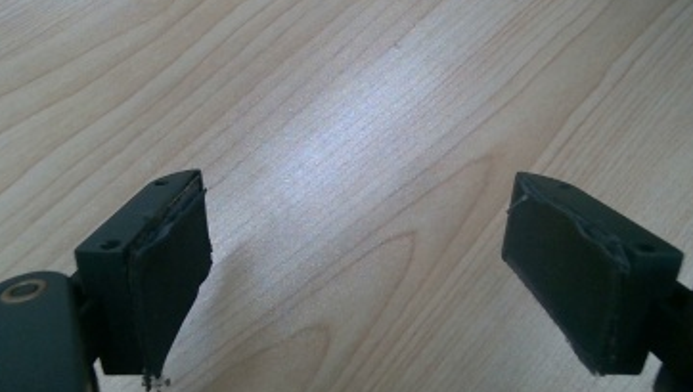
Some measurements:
Input: Find the real distance, not the image one, between the spot at pixel (x=148, y=222) and the spot at pixel (x=228, y=104).
Output: Straight line: 7.5 cm.
Input: What's the z-distance of the spot at pixel (x=194, y=111) from the camera?
Output: The depth is 13.8 cm.
Input: which is nearer, the spot at pixel (x=579, y=314) or the spot at pixel (x=228, y=104)
Output: The spot at pixel (x=579, y=314) sits closer.
Input: How far does the spot at pixel (x=341, y=373) sit from the spot at pixel (x=194, y=111)?
Output: I get 9.5 cm.
